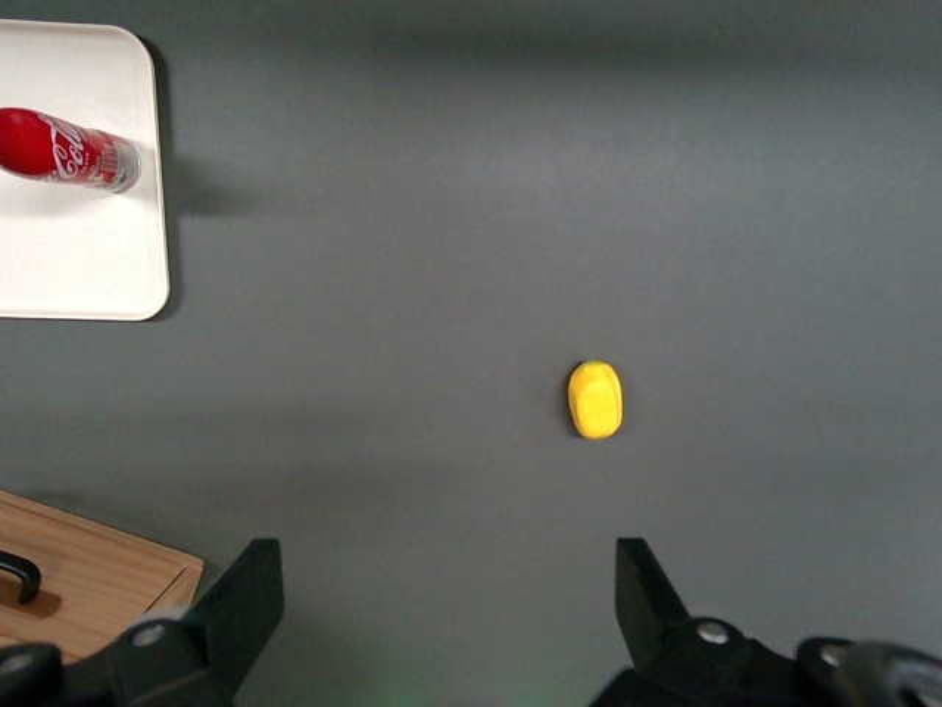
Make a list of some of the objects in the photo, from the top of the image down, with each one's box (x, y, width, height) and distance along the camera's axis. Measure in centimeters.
white tray: [0, 21, 169, 299]; 54.7 cm
red soda can: [0, 108, 140, 85]; 41.0 cm
yellow computer mouse: [568, 361, 55, 78]; 55.3 cm
wooden box: [0, 492, 203, 169]; 52.6 cm

